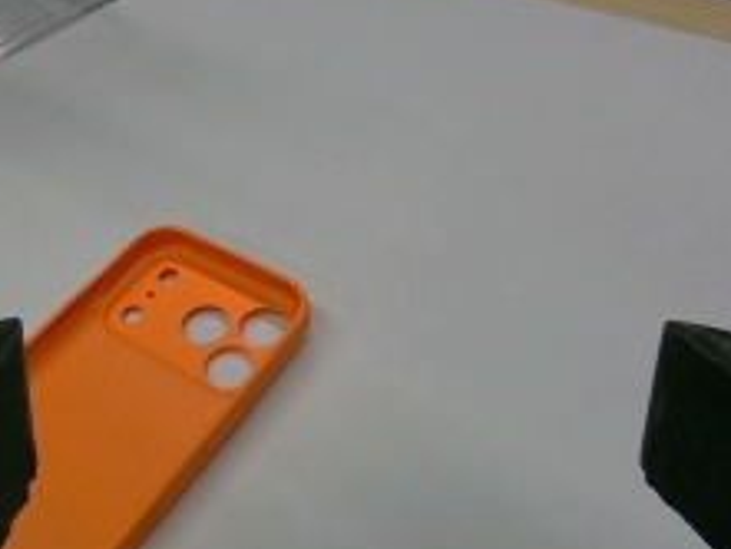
**Question:** Say the depth of the spot at (x=640, y=484).
**Answer:** Around 22.0 centimetres.

**Question:** how far past the case seen at (x=140, y=421) is the spot at (x=200, y=71), depth-wise
**Answer:** Around 14.2 centimetres.

**Question:** What's the camera's distance to the spot at (x=299, y=292)?
**Answer:** Around 24.2 centimetres.

**Question:** In this picture, how far from the camera is the spot at (x=368, y=81)?
**Answer:** Around 36.1 centimetres.

